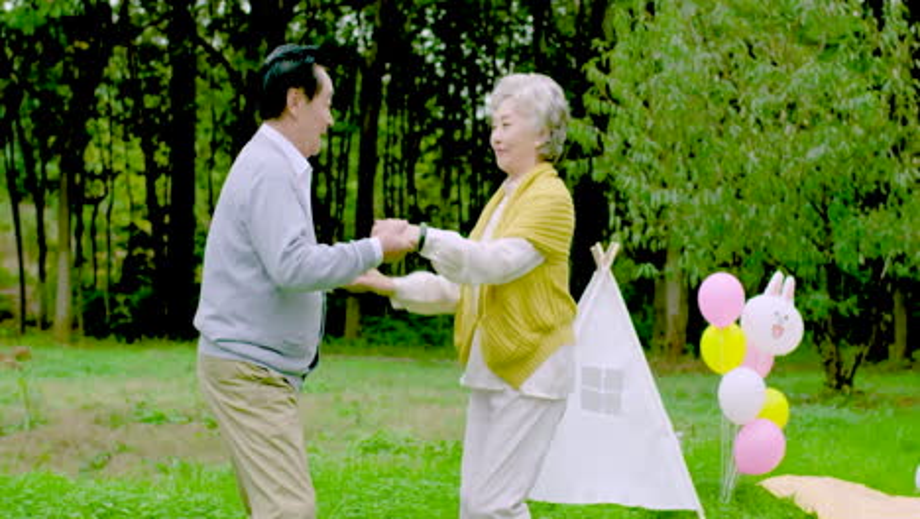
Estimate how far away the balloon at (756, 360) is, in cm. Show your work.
Endpoints: (745, 353), (771, 368)
Actual size ≈ 18.9 cm
Size in the image = √((771 - 745)² + (368 - 353)²) = 30 px
Focal length ≈ 1250 px
Depth = focal length × actual size / size in the image = 1250 × 18.9 / 30 = 787.5 cm
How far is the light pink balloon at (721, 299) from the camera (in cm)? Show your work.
Endpoints: (721, 271), (721, 327)
Actual size ≈ 33.3 cm
Size in the image = 327 - 271 = 56 px
Depth = focal length × actual size / size in the image = 1250 × 33.3 / 56 = 743.3 cm
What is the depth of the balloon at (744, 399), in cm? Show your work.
Endpoints: (741, 366), (741, 425)
Actual size ≈ 34.6 cm
Size in the image = 425 - 366 = 59 px
Depth = focal length × actual size / size in the image = 1250 × 34.6 / 59 = 733.1 cm
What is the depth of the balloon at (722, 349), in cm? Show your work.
Endpoints: (722, 326), (722, 374)
Actual size ≈ 29.2 cm
Size in the image = 374 - 326 = 48 px
Depth = focal length × actual size / size in the image = 1250 × 29.2 / 48 = 760.4 cm
